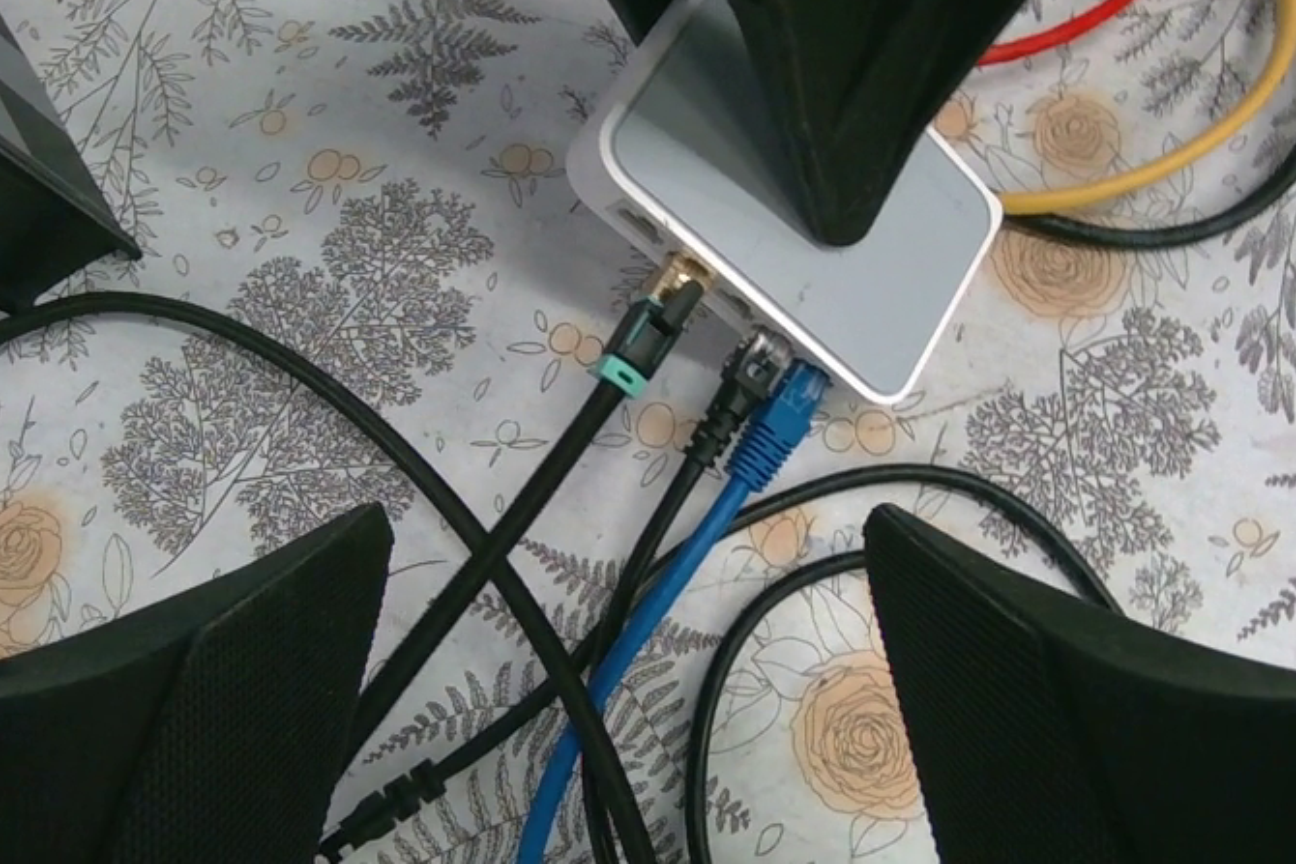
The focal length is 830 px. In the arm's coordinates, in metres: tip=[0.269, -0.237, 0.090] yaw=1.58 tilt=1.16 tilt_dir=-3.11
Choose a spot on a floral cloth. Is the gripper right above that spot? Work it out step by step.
Floral cloth: at (322, 89)
Where the gripper would land: (644, 557)
Offset right in the image ≈ -0.105 m
Offset up in the image ≈ 0.148 m
Image right, in the arm's axes = (cos(yaw), sin(yaw)) = (cos(1.58), sin(1.58)) = (-0.009, 1.000)
Image up, in the arm's axes = (-sin(yaw), cos(yaw)) = (-1.000, -0.009)
Move = offset right × image right + offset up × image up = -0.105 × (-0.009, 1.000) + 0.148 × (-1.000, -0.009) = (-0.147, -0.106) m
Goal = tip + move = (0.269, -0.237) + (-0.147, -0.106) = (0.122, -0.343) m
Length of the move = √((-0.147)² + (-0.106)²) = 0.181 m
Lined up (within 0.02 m)? 0.181 ≥ 0.02, so no
